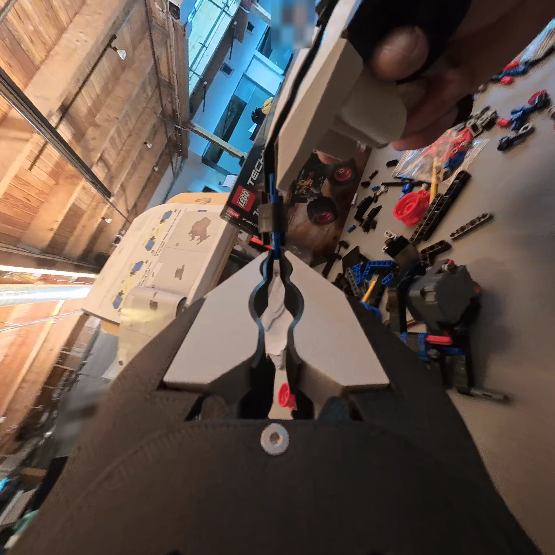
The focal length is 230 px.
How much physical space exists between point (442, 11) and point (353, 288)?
9.20 inches

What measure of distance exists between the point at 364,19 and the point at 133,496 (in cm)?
16.4

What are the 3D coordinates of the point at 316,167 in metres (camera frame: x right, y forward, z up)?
(0.065, 0.385, 0.181)

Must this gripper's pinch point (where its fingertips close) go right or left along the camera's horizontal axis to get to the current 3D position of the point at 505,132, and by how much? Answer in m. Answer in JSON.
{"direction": "right", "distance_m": 0.202}

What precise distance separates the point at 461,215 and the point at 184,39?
6226 mm

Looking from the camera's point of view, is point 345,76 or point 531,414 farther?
point 531,414

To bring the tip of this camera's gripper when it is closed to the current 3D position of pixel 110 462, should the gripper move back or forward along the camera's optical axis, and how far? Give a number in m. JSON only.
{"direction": "back", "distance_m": 0.103}

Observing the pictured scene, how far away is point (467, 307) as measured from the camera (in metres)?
0.173

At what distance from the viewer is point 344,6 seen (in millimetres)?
105

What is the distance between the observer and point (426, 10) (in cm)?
9.9

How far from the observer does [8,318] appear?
359.2 centimetres

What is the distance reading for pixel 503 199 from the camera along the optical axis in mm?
185

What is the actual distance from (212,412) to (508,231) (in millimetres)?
229

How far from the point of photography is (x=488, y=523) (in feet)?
0.135

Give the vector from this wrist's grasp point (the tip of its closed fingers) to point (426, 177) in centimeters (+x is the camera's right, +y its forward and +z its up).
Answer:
(16.7, 10.9, 9.6)

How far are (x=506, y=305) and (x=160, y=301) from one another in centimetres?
41.7

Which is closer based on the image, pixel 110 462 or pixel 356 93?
pixel 110 462

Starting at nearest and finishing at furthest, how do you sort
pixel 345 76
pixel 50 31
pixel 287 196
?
pixel 345 76, pixel 287 196, pixel 50 31

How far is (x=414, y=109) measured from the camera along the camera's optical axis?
0.146m

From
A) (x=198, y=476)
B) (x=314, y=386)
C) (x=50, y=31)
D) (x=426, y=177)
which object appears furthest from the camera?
(x=50, y=31)

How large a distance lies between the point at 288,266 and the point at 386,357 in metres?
0.062

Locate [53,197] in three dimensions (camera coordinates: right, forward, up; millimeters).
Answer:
(-3548, 3686, 1270)

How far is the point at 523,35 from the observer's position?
129 millimetres

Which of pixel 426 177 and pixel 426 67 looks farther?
pixel 426 177

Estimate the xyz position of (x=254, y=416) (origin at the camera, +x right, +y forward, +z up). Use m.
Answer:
(-0.019, 0.194, -0.115)

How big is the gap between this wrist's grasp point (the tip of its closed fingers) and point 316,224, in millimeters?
250

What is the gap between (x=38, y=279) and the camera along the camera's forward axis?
364.1 cm
